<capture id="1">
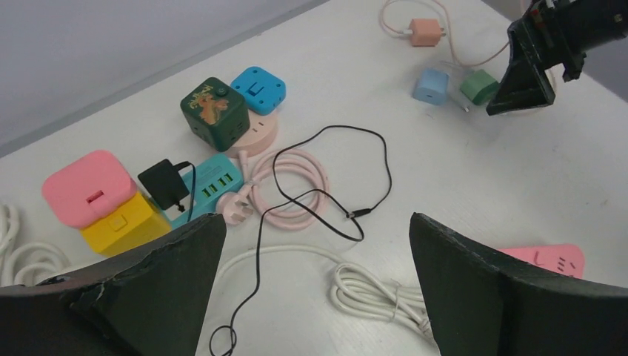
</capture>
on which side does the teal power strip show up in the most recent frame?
left
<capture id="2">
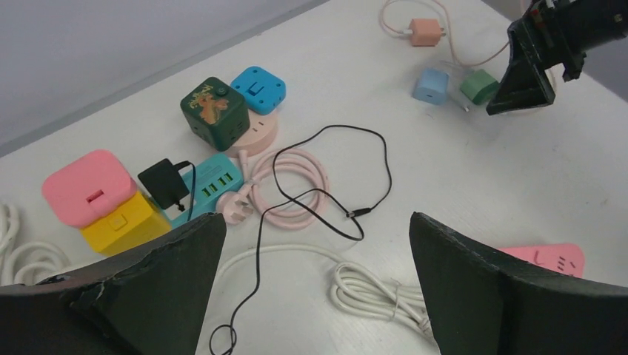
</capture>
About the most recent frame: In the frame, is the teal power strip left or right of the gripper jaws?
left
